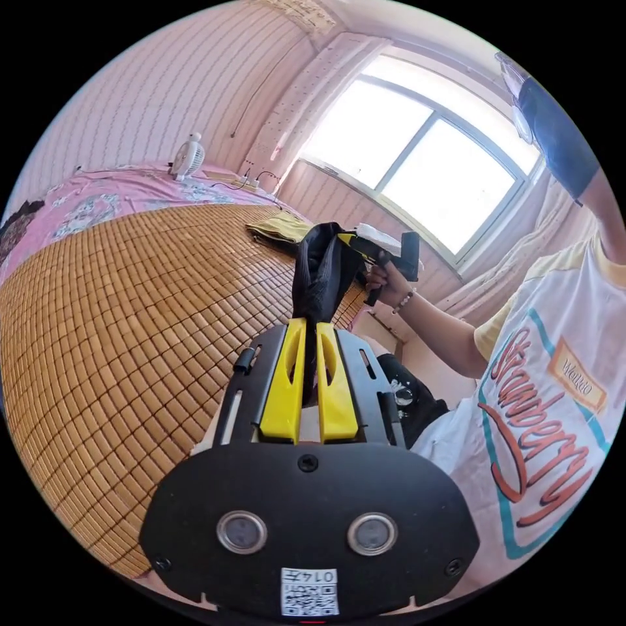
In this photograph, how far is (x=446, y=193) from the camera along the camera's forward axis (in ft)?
3.646

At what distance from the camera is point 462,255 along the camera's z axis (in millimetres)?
1255

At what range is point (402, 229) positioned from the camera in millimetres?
1312

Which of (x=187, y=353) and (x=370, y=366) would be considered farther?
(x=187, y=353)

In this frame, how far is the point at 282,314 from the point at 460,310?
1515 millimetres

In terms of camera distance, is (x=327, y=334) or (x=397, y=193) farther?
(x=397, y=193)

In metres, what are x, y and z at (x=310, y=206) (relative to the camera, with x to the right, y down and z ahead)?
(-0.051, -1.057, 1.522)

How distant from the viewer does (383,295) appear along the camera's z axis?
0.389 metres

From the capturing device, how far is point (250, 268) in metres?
0.499

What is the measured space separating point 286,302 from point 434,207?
64.23 inches

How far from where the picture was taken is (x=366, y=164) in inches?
50.14

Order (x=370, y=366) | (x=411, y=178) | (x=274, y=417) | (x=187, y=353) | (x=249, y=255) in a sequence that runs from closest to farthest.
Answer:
(x=274, y=417)
(x=370, y=366)
(x=187, y=353)
(x=249, y=255)
(x=411, y=178)

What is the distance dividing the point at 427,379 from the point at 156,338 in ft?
4.470

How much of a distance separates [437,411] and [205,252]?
677 millimetres

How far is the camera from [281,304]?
0.467 metres

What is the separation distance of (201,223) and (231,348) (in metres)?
0.507

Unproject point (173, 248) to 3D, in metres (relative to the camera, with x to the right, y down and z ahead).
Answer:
(-0.393, -0.198, 0.393)

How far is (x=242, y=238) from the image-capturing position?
1.927ft

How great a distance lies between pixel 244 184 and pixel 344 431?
1.402 m

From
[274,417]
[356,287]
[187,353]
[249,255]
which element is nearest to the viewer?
[274,417]

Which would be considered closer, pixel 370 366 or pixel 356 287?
pixel 370 366

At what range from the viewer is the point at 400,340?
1.760 metres

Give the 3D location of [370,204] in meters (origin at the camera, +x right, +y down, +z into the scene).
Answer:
(0.461, -0.965, 1.318)
